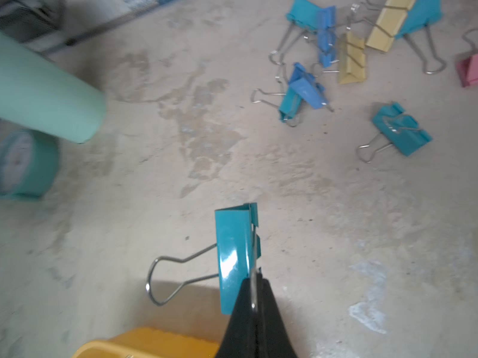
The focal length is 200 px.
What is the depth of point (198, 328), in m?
0.241
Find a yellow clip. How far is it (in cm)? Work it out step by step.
Pixel: (393, 16)
Opposite edges: (378, 16), (400, 27)
Size in pixels = √((400 − 378)² + (27 − 16)²) = 25 px
Physical size ≈ 2.7 cm
Distance = focal length × physical size / size in pixels = 200 × 2.7 / 25 = 21.6 cm
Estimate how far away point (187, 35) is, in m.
0.349
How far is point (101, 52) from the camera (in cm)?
42.3
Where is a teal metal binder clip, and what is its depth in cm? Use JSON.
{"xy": [396, 124], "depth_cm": 20.5}
